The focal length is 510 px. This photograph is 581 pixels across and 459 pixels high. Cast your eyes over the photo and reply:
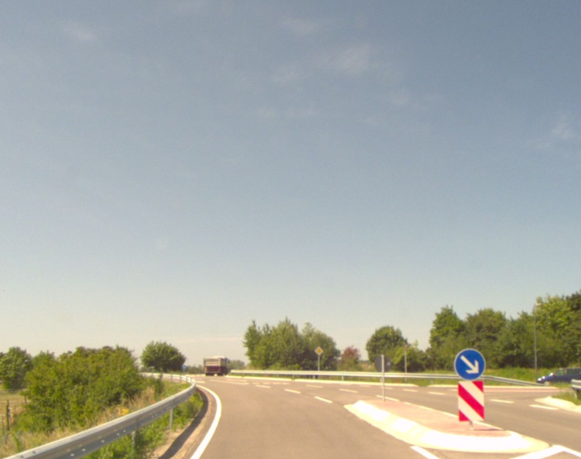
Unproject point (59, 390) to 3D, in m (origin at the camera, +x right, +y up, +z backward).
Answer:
(-11.63, -7.91, -24.98)

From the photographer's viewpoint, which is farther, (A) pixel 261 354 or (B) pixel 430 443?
(A) pixel 261 354

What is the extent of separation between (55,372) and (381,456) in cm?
2437

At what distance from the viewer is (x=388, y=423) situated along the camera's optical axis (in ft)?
36.5

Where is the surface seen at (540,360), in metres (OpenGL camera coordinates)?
(35.22, -17.73, -68.12)

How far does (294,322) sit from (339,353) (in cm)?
1090

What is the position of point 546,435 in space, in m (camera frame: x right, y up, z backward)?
(5.55, -4.32, -10.04)

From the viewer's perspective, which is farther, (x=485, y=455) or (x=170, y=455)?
(x=170, y=455)

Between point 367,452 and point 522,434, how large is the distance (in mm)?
4334

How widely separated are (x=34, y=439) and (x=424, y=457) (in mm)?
20687

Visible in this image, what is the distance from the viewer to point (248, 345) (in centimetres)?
7401

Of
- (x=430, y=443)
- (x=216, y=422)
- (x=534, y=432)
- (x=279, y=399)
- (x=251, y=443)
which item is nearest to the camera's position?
(x=430, y=443)

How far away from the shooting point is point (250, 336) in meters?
74.2

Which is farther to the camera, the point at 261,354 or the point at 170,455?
the point at 261,354

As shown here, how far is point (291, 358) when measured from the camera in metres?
63.4

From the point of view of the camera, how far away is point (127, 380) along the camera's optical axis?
26.4 metres

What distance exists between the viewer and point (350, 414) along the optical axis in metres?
14.2

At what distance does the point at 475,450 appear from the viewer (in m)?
8.01

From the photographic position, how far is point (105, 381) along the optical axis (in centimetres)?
2659

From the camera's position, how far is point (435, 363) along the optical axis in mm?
71995

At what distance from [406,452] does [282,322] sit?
2278 inches

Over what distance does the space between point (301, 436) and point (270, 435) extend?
0.78m

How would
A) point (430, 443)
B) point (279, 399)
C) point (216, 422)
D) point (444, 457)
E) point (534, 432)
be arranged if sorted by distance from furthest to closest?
point (279, 399) → point (216, 422) → point (534, 432) → point (430, 443) → point (444, 457)
